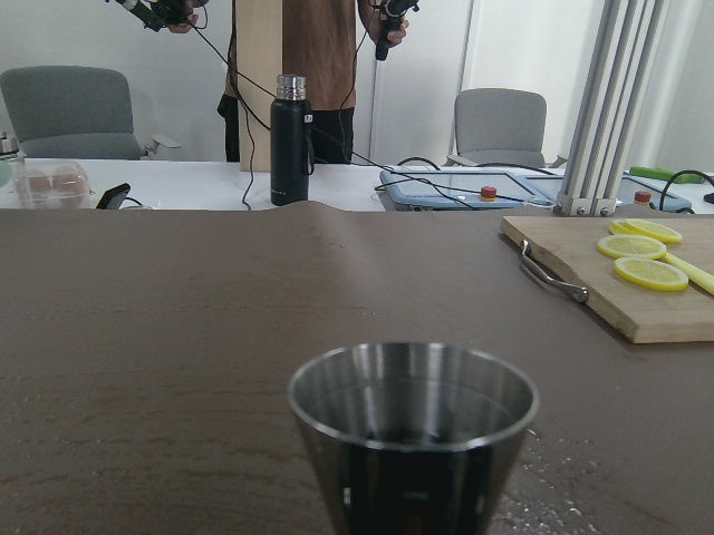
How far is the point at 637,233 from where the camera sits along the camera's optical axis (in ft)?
1.73

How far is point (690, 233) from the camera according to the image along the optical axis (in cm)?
56.9

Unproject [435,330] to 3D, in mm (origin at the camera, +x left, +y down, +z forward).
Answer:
(-57, 44, 380)

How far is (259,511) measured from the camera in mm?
229

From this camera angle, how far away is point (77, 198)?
2.794ft

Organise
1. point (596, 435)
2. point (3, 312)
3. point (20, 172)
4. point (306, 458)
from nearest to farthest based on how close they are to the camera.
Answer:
point (306, 458) → point (596, 435) → point (3, 312) → point (20, 172)

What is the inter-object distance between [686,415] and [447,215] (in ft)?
1.19

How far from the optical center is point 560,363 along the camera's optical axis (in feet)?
1.14

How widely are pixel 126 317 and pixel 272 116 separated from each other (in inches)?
24.22

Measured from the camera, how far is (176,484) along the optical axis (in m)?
0.24

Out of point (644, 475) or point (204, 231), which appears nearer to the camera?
point (644, 475)

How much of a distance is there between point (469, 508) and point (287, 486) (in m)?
0.11

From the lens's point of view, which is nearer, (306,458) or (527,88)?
(306,458)

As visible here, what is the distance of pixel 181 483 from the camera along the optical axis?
0.789ft

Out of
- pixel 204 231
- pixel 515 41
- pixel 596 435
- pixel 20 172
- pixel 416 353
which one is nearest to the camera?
pixel 416 353

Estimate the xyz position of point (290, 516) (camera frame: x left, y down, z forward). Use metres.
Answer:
(0.029, 0.108, 0.228)

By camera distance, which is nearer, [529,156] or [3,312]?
[3,312]

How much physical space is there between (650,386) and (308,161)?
721 millimetres

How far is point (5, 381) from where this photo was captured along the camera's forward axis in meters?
0.30

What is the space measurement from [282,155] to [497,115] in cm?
147.8

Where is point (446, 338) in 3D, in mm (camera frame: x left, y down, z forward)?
(-64, 48, 370)

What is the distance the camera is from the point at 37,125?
1.89 meters

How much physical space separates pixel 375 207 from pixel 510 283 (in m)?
0.55
